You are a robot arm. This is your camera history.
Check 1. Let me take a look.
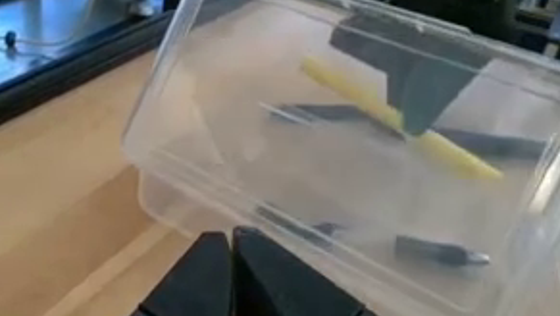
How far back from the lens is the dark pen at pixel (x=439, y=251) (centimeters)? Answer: 28.9 centimetres
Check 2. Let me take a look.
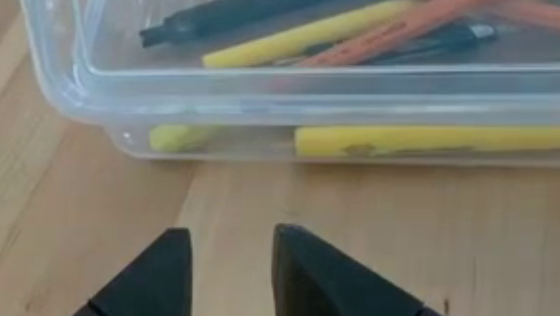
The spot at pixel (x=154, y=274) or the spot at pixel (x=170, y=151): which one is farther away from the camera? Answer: the spot at pixel (x=170, y=151)
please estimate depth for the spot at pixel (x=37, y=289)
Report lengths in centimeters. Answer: 16.4 centimetres
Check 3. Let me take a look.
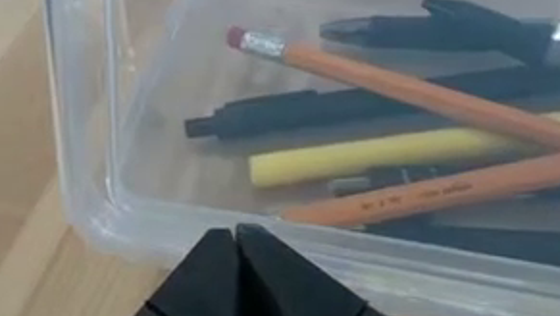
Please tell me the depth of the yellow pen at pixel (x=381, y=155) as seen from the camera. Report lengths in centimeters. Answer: 18.7 centimetres
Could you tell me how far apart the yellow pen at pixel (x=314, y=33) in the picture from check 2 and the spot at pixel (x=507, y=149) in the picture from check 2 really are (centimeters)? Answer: 6.6 centimetres
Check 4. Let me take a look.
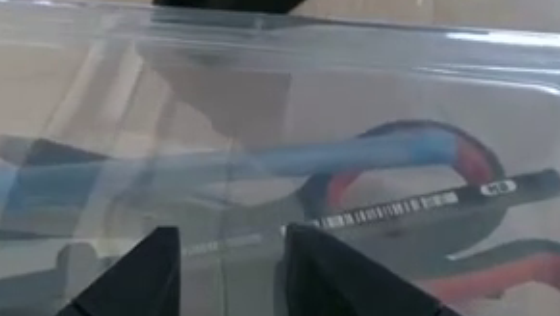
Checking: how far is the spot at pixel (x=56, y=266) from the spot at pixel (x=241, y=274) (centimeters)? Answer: 3.6 centimetres
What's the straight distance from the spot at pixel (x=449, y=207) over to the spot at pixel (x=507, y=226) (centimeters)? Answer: 1.2 centimetres
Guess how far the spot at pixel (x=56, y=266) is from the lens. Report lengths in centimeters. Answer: 11.6 centimetres
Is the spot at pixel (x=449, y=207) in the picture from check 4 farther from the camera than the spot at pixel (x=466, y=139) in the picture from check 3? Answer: no
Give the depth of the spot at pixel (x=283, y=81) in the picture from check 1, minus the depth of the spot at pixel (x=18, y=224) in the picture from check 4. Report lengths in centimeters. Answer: 18.5 centimetres
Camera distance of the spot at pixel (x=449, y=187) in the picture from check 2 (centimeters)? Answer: 18.1 centimetres
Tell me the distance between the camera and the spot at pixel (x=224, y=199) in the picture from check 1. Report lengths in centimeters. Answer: 30.3 centimetres
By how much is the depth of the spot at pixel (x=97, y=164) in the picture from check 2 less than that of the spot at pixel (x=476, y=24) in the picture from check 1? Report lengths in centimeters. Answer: 17.5 centimetres
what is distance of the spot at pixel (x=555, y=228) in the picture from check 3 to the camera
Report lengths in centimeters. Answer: 17.8 centimetres
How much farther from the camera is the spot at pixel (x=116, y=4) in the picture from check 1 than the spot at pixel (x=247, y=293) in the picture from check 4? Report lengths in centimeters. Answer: 267.4 centimetres
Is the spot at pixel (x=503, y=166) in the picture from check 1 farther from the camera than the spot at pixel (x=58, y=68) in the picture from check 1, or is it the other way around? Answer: the spot at pixel (x=58, y=68) in the picture from check 1
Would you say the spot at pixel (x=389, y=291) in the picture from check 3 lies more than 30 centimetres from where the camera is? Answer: no
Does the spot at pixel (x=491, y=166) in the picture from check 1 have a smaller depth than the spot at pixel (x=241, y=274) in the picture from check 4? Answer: no
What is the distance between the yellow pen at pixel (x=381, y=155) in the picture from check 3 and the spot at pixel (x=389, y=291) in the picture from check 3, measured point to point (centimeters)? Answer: 4.2 centimetres
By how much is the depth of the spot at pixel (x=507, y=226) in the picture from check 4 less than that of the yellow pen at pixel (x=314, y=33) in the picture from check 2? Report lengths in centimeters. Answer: 7.0 centimetres
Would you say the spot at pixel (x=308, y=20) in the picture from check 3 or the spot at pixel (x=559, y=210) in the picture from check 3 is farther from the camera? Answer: the spot at pixel (x=308, y=20) in the picture from check 3
